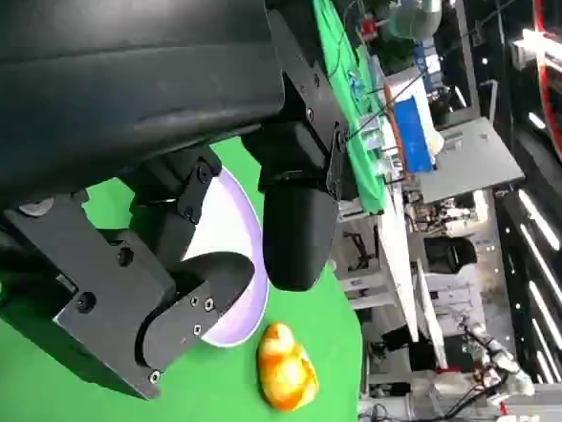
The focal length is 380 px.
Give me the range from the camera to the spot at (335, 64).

39.8 inches

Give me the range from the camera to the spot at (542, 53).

183.1 inches

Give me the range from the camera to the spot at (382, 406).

101.4 inches

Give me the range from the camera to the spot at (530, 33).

180.2 inches

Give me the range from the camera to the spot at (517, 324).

184.1 inches

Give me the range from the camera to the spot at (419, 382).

100.6 inches

